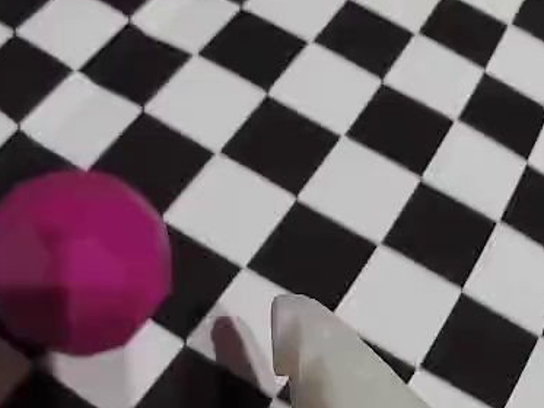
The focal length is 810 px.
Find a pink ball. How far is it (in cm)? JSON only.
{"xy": [76, 254], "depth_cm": 12.6}
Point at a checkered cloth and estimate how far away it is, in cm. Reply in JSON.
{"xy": [355, 108], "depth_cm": 18.1}
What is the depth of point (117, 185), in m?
0.136
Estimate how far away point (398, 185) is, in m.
0.169
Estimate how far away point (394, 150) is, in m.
0.174
